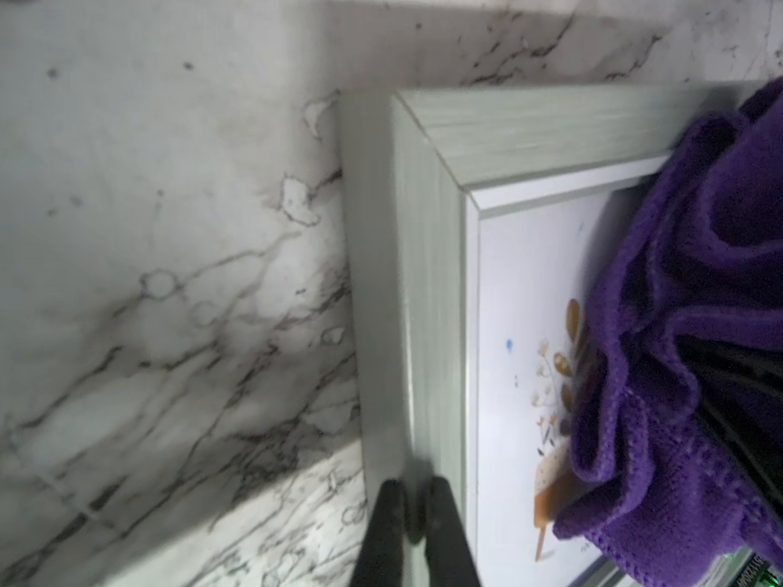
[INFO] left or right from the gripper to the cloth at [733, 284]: Right.
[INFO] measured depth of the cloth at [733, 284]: 0.11 m.
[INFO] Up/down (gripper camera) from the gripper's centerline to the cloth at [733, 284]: Up.
